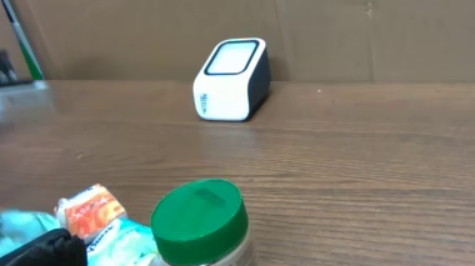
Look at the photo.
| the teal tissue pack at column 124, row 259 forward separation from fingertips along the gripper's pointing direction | 17.1 cm |
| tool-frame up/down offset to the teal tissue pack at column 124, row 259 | down: 17.9 cm |
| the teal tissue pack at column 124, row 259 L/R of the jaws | left |
